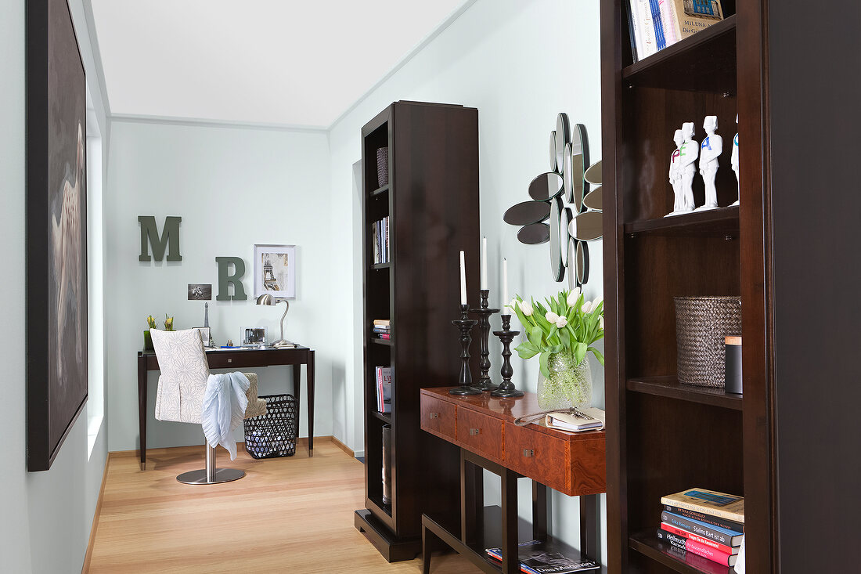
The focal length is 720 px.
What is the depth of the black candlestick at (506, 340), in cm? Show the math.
Edge pixels: (507, 314), (507, 397)
True size ≈ 32.6 cm
Size in pixels = 397 - 314 = 83 px
Distance = focal length · true size / size in pixels = 720 · 32.6 / 83 = 282.8 cm
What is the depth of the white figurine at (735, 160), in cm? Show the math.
Edge pixels: (736, 115), (735, 206)
True size ≈ 19.2 cm
Size in pixels = √((736 - 735)² + (206 - 115)²) = 91 px
Distance = focal length · true size / size in pixels = 720 · 19.2 / 91 = 151.9 cm
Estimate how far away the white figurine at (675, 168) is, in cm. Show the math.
Edge pixels: (676, 130), (675, 213)
True size ≈ 18.7 cm
Size in pixels = √((676 - 675)² + (213 - 130)²) = 83 px
Distance = focal length · true size / size in pixels = 720 · 18.7 / 83 = 162.2 cm
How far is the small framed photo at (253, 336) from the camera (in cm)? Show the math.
Edge pixels: (241, 336), (266, 336)
True size ≈ 19.7 cm
Size in pixels = 266 - 241 = 25 px
Distance = focal length · true size / size in pixels = 720 · 19.7 / 25 = 567.4 cm
